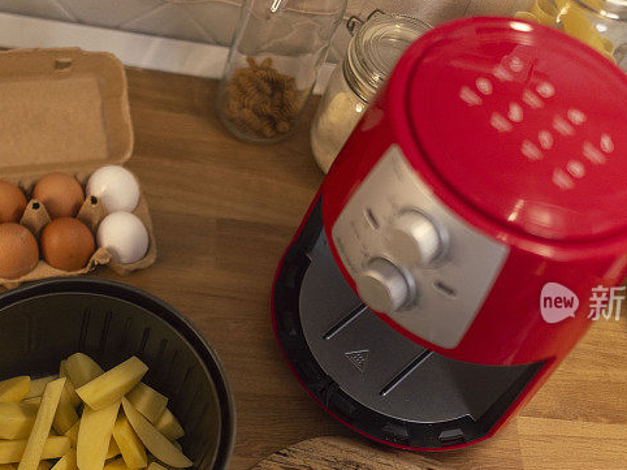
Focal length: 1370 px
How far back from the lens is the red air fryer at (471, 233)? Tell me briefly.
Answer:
Looks like 85.1 cm.
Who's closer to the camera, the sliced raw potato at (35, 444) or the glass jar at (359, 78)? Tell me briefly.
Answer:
The sliced raw potato is nearer the lens.
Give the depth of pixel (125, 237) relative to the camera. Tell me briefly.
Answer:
It's roughly 106.4 cm from the lens.
